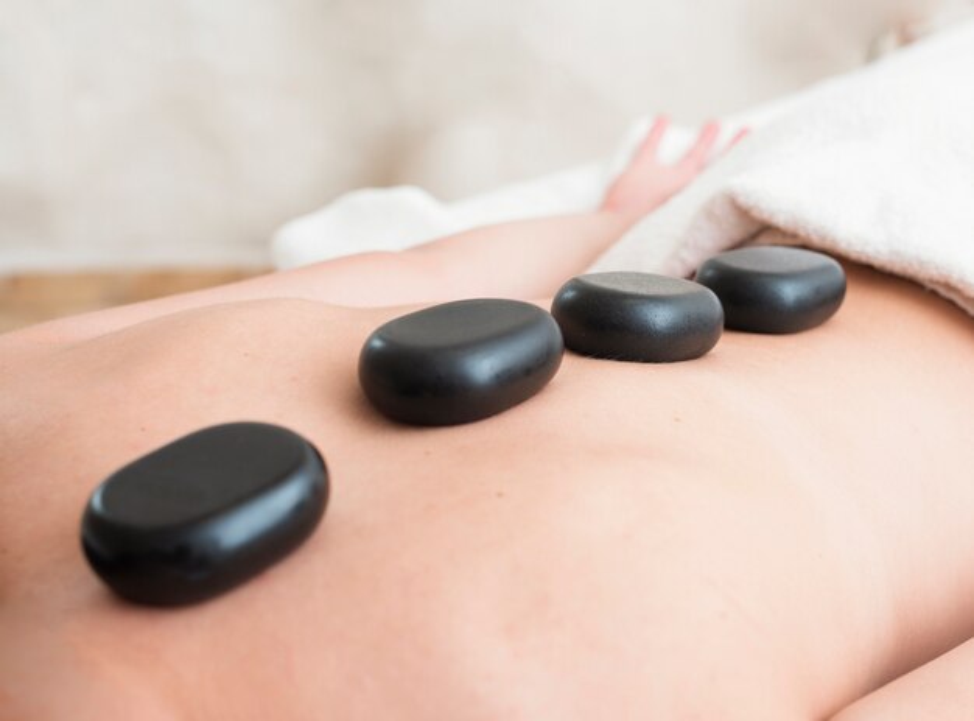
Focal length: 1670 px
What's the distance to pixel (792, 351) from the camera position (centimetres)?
Around 60.8cm
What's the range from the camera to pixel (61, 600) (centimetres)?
Around 47.9cm
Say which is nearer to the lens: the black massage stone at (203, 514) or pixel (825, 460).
The black massage stone at (203, 514)
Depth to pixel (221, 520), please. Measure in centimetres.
Around 46.7cm
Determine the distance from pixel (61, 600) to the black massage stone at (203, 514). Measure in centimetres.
Around 5.1cm
